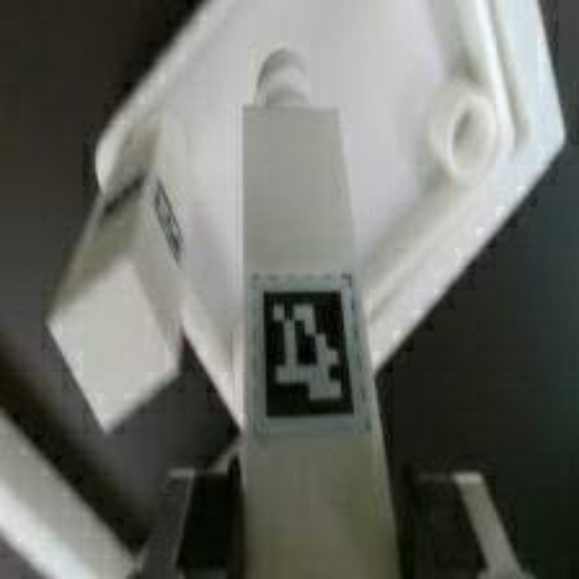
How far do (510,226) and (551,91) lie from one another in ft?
0.231

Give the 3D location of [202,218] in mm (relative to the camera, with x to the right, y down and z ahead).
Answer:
(-61, -25, 273)

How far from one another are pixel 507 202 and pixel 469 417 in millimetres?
132

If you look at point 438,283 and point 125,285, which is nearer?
point 125,285

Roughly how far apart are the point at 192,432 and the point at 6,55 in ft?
0.605

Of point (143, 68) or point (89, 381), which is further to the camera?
point (143, 68)

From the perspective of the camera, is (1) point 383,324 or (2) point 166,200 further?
(1) point 383,324

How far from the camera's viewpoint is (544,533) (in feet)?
1.399

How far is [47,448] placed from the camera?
0.303 meters

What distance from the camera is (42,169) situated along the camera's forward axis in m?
0.250

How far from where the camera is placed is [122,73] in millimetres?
243

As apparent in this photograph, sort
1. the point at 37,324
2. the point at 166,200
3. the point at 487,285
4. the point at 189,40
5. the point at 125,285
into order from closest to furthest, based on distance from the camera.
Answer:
the point at 125,285 < the point at 166,200 < the point at 189,40 < the point at 37,324 < the point at 487,285

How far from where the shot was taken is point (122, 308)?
0.468ft

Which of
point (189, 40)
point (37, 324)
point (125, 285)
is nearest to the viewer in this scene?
point (125, 285)

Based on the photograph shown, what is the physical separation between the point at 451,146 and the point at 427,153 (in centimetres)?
2.3

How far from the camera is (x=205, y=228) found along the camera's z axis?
27.5 cm

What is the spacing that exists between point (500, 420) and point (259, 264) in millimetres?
349

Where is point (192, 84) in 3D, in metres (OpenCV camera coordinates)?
(-0.061, -0.069, 0.249)

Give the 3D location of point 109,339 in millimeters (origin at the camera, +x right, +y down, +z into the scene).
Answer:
(-65, 11, 145)

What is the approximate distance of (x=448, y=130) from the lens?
0.851 ft

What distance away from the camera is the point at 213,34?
0.801ft

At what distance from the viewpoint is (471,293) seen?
0.328 m

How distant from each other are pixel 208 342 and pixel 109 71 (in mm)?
110
